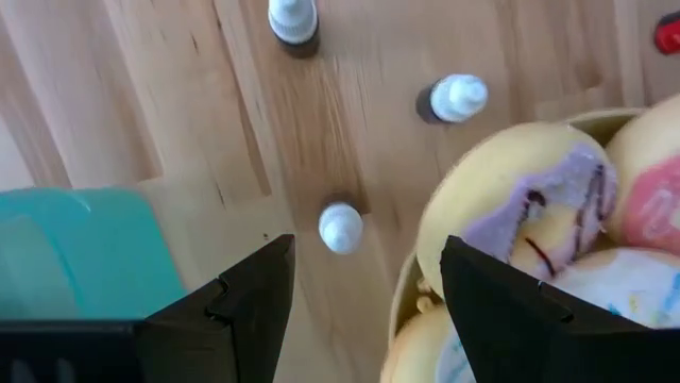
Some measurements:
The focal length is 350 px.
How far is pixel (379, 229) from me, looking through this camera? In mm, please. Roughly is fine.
171

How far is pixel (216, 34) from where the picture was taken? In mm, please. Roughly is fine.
152

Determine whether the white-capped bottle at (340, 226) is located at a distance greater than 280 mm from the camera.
No.

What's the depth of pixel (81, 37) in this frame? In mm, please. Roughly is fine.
150

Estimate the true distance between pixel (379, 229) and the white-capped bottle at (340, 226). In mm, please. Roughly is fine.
39

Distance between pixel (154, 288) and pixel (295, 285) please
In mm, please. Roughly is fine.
64

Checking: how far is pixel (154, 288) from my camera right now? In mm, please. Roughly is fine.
154

